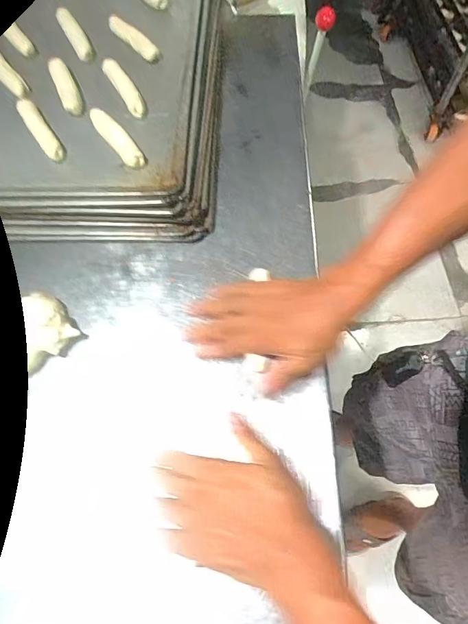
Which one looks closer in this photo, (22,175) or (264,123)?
(22,175)

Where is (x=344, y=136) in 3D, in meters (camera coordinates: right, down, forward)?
(0.455, -0.726, 1.634)

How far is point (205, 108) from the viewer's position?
21.20 inches

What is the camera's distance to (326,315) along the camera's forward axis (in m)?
0.39

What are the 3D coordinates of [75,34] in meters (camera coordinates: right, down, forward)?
(-0.213, -0.372, 0.531)

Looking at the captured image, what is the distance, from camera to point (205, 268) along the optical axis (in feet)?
1.54

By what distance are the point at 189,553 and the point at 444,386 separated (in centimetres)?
37.5

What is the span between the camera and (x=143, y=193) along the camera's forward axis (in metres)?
0.43

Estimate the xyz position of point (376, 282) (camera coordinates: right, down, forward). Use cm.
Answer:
(13.4, -2.8, 37.4)

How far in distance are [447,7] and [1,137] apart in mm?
1740

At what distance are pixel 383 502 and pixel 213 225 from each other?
36.17 inches

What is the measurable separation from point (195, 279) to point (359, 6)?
189.1 cm

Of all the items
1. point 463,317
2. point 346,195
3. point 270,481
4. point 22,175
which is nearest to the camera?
point 270,481

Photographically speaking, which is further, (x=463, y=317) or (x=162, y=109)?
(x=463, y=317)

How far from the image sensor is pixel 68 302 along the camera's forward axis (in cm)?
45.3

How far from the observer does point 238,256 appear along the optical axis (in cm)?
47.6

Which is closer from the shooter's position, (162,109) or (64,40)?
(162,109)

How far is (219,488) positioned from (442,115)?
1.71 metres

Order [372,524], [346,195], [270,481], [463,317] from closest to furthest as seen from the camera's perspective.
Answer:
1. [270,481]
2. [372,524]
3. [463,317]
4. [346,195]

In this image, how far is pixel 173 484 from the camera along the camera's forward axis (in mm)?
352

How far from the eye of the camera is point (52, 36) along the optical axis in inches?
21.13

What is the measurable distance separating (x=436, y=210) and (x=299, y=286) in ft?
0.46

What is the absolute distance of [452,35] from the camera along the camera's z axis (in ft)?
4.76
